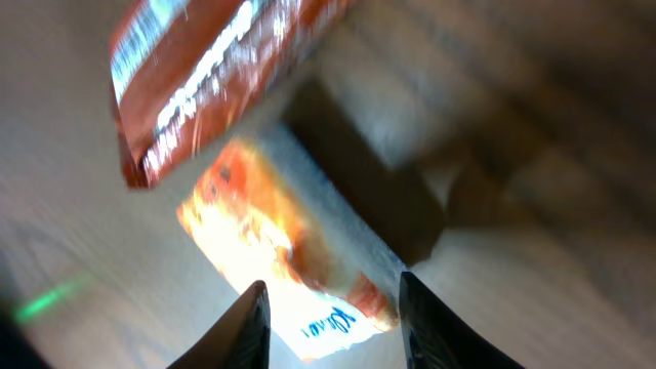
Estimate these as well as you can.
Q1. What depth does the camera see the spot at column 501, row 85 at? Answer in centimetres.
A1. 9.1 centimetres, roughly.

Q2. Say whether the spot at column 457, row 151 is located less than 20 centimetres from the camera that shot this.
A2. Yes.

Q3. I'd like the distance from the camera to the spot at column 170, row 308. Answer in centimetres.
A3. 19.7 centimetres from the camera.

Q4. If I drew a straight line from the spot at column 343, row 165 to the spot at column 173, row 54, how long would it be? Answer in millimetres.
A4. 64 millimetres or so.

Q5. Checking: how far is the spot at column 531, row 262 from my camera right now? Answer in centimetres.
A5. It's roughly 10.2 centimetres from the lens.

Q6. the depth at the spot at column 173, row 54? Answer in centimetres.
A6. Estimated at 9.9 centimetres.

